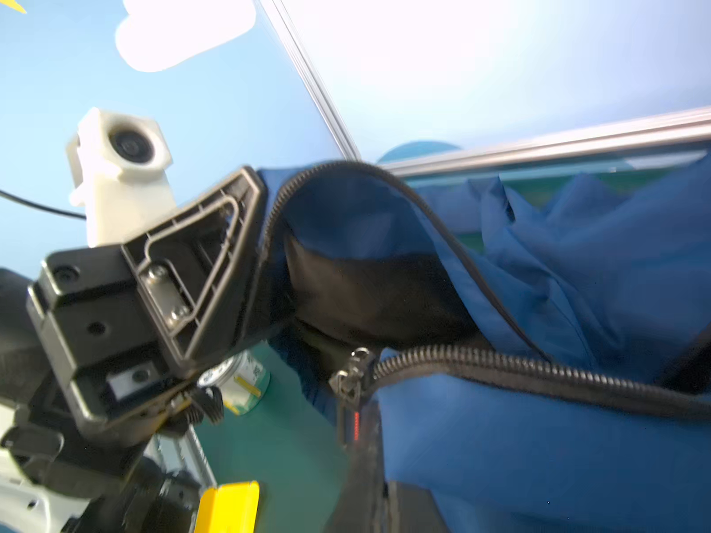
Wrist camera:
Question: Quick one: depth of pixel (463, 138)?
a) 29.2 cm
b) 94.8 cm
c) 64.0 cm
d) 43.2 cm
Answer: c) 64.0 cm

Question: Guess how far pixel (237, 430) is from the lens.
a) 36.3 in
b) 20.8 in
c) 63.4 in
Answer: b) 20.8 in

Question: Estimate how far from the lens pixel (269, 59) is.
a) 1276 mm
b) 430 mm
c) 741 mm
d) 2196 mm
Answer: c) 741 mm

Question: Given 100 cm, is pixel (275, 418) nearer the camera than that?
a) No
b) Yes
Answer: b) Yes

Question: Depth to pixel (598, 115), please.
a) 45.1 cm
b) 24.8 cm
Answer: a) 45.1 cm

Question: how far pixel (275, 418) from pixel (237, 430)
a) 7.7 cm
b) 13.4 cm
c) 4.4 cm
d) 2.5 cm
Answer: a) 7.7 cm

